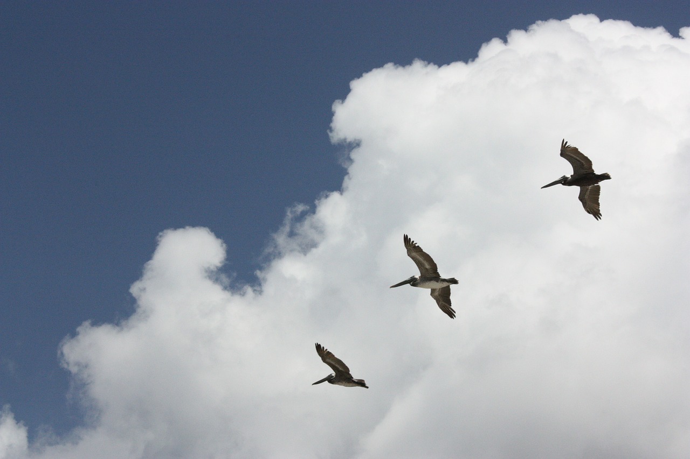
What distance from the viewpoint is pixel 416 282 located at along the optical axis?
1722 inches

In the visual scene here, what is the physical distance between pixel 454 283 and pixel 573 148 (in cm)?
1090

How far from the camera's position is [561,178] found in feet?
146

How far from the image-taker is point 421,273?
42531 millimetres

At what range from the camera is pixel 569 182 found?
4422 centimetres

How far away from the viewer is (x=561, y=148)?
42.3 m

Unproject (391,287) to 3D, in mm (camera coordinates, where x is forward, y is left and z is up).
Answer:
(47688, -3184, -3976)

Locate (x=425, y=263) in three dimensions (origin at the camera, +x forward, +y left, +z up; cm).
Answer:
(4150, -476, -202)

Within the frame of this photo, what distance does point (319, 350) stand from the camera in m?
40.2

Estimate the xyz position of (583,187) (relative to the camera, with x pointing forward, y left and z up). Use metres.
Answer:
(44.72, -15.28, 2.69)

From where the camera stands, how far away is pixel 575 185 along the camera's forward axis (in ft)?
146

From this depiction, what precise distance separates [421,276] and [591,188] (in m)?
12.4

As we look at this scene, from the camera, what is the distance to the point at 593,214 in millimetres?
43938

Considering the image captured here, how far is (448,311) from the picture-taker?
1750 inches
